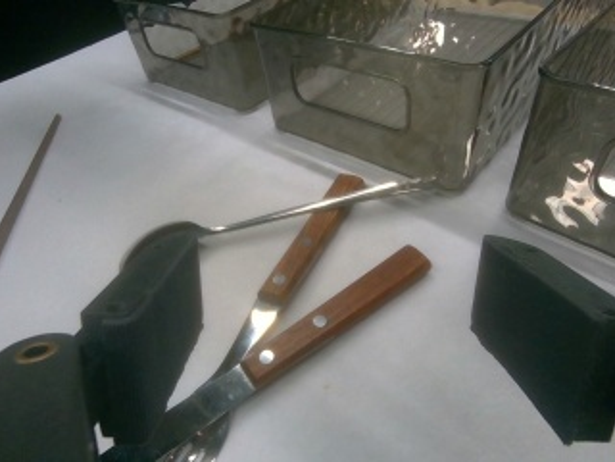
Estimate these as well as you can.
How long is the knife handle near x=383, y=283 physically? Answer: About 96 mm
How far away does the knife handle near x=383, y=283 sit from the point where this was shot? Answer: About 189 mm
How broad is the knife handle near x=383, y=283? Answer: About 14 mm
